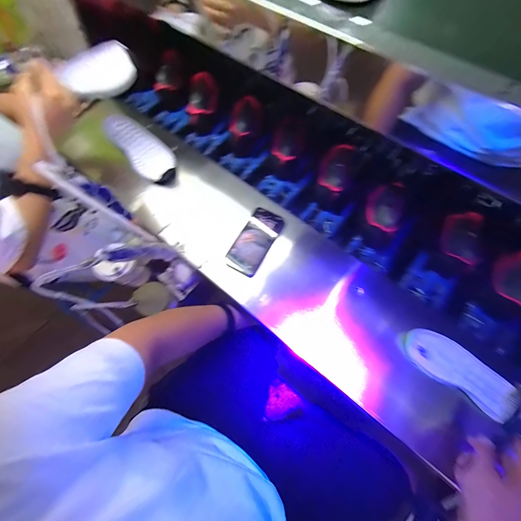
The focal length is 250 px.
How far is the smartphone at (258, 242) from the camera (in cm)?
56.6
